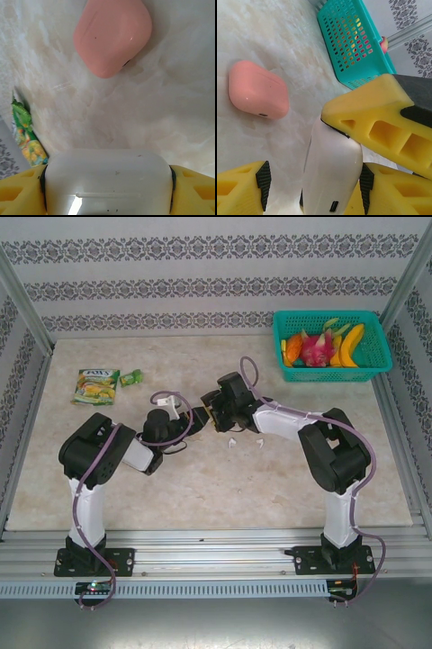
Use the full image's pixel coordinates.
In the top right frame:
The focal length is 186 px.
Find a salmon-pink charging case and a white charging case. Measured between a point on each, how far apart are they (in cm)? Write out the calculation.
Salmon-pink charging case: pixel (258, 89), depth ≈ 14.8 cm
White charging case: pixel (331, 163), depth ≈ 7.6 cm
Offset in the image plane ≈ 6.3 cm
Depth offset = 14.8 - 7.6 = 7.2 cm
Distance = √(offset in the image plane² + depth offset²) = √(6.3² + 7.2²) = 9.6 cm
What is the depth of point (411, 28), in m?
0.659
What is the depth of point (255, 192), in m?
0.077
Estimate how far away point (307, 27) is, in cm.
37.1
